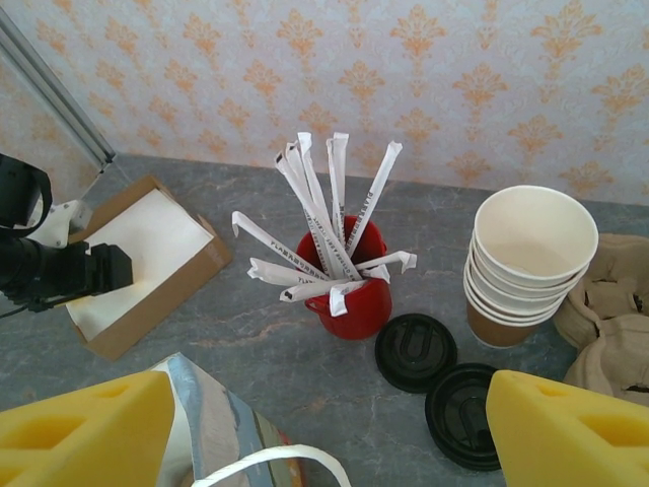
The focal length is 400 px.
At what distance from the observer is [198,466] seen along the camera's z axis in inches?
6.41

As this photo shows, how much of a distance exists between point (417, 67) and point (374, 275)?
264mm

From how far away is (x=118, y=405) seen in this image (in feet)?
0.240

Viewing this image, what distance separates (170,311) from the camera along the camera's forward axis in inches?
21.10

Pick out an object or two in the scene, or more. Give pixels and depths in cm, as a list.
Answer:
- cardboard tray (167, 304): 52.5 cm

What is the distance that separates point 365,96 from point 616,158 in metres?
0.313

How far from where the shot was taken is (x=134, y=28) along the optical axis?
55.1 centimetres

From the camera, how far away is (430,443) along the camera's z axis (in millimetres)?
390

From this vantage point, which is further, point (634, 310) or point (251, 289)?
point (251, 289)

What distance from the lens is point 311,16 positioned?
456mm

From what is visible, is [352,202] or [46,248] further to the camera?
[352,202]

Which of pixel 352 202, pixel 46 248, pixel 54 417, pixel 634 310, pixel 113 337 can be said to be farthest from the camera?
pixel 352 202

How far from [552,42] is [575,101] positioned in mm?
77

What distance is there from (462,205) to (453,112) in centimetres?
13.3

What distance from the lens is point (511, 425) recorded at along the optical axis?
0.083 meters

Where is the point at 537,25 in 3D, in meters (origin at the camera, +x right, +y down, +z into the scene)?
(0.207, -0.212, 0.388)

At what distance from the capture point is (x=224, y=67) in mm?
554

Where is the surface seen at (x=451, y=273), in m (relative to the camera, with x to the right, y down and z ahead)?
(0.155, 0.042, 0.497)
